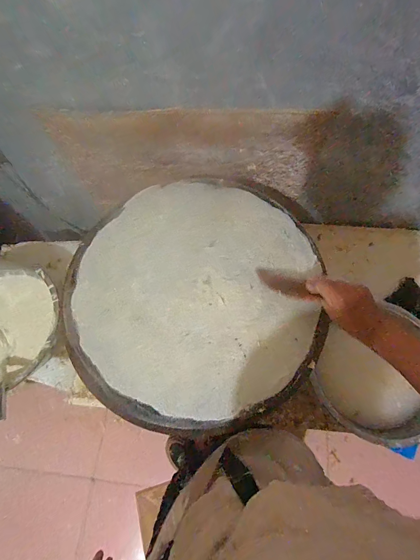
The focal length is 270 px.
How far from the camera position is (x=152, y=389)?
49.5 centimetres

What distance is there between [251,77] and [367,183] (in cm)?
45.4

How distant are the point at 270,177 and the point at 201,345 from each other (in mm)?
505

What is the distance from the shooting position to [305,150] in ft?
2.207

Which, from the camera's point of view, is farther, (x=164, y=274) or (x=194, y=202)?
(x=194, y=202)

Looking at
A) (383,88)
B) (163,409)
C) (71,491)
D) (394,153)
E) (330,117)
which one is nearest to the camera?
(163,409)

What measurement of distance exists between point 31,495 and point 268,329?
1.266 metres

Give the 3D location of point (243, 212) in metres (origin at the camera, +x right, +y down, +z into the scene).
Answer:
(0.077, -0.153, 0.626)

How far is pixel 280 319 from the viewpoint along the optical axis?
1.758 ft

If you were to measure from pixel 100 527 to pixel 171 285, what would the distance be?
132.4cm

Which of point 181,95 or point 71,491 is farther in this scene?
point 71,491

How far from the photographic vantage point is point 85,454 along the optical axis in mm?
1319

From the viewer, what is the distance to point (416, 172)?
2.351 ft

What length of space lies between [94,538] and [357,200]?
1.677 meters

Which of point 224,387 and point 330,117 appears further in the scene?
point 330,117

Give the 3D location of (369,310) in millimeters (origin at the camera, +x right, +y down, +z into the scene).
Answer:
(262, 50, 451)

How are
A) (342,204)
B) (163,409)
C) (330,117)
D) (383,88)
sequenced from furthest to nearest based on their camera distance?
(342,204) > (330,117) > (383,88) > (163,409)

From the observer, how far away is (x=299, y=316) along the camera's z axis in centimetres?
53.6

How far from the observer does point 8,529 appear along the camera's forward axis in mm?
1006

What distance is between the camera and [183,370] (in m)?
0.501

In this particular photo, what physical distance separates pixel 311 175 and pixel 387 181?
0.684 ft

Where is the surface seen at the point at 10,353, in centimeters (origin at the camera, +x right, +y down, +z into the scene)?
(-58.0, 21.4, 80.1)

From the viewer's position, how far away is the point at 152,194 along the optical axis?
2.141ft
